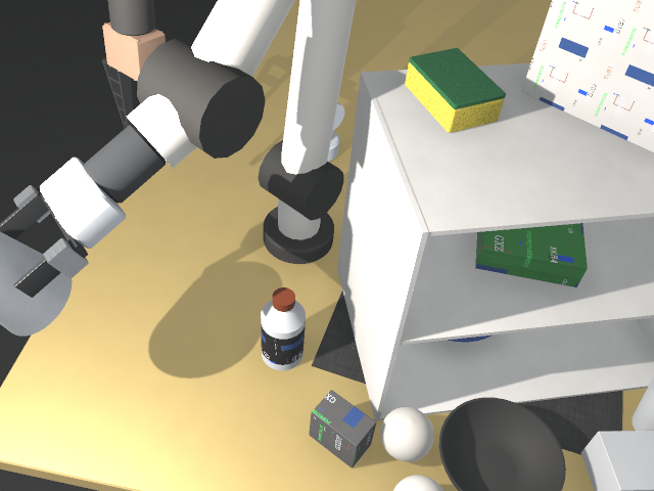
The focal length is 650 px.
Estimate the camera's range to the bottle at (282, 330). 0.84 metres
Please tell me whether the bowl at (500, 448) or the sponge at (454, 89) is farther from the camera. the bowl
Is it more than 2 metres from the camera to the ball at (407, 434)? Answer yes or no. no
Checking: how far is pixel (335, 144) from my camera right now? 1.21 metres
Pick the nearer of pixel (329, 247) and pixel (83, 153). pixel (329, 247)
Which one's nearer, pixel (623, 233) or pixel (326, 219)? pixel (623, 233)
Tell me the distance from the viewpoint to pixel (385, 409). 0.87 metres
